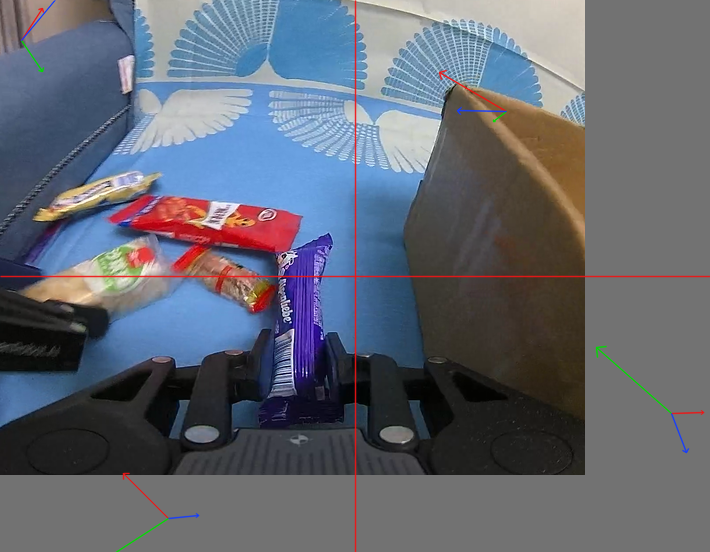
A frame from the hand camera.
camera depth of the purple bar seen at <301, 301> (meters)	0.138
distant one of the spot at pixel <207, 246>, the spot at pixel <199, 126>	spot at pixel <199, 126>
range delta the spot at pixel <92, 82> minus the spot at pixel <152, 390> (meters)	0.231
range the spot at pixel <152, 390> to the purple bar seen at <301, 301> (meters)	0.080
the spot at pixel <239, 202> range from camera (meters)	0.282
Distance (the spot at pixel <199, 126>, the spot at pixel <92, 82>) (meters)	0.152
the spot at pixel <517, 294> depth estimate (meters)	0.096
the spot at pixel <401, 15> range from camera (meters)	0.353
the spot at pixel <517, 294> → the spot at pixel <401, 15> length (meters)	0.417
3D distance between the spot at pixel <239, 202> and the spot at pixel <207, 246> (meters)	0.065
